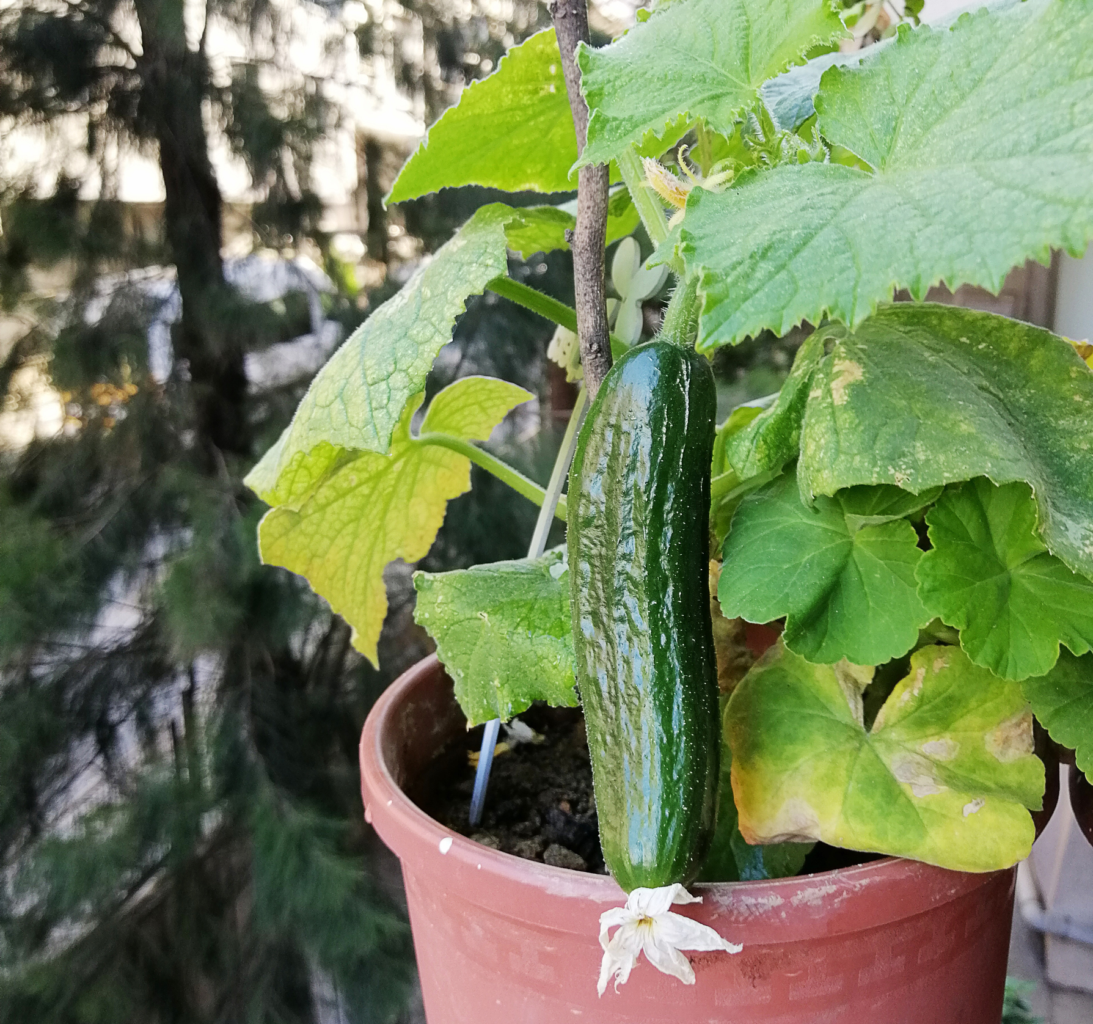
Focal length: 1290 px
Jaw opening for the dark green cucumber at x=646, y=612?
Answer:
Something like 40 mm.
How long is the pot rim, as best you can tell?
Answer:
I'd guess 184 mm.
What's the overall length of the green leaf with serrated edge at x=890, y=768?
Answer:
It's 99 mm long.
